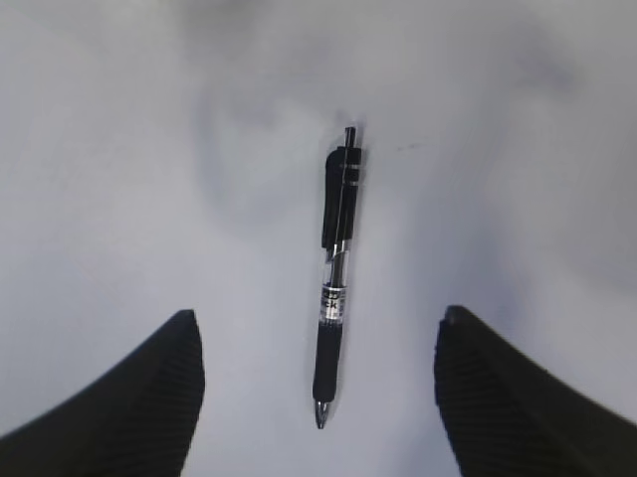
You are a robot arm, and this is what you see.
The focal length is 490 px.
Input: Nearer to camera: the spot at x=149, y=169, or the spot at x=617, y=283? Tell me briefly.
Output: Pretty sure it's the spot at x=617, y=283.
Input: For the log: distance between the spot at x=92, y=351 and the spot at x=387, y=237? Tell me briefly.
Output: Roughly 17.8 centimetres in a straight line.
Input: Need to know the nearer one: the spot at x=92, y=351 or the spot at x=387, y=237. Tell me briefly.
Output: The spot at x=387, y=237.
Input: Measure the spot at x=485, y=219 to the spot at x=59, y=377, straight line. Tell me briefly.
Output: It's about 25.0 centimetres.
Input: quick q: the spot at x=485, y=219 under 50 centimetres from the cam?
Output: Yep.
Input: how far is the spot at x=149, y=169 from the spot at x=617, y=283 in real life
Tell me briefly.
Output: I get 22.6 centimetres.
Input: Which of the spot at x=579, y=113 and the spot at x=59, y=377 is at the front, depth-wise? Tell me briefly.
Output: It looks like the spot at x=579, y=113 is nearer.
